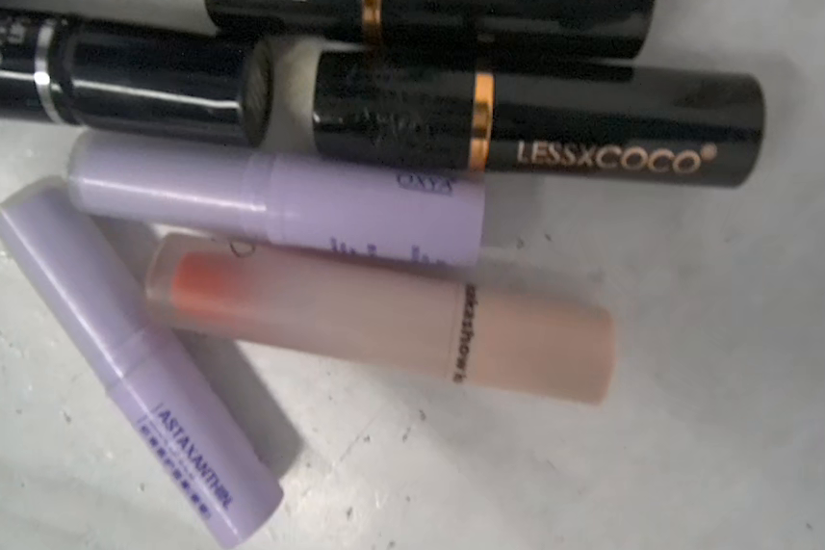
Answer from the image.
Based on the photo, the length of the lavender tube seen at 144,368 is estimated at 80mm.
Looking through the camera, the lavender tube seen at 144,368 is about 132mm away.
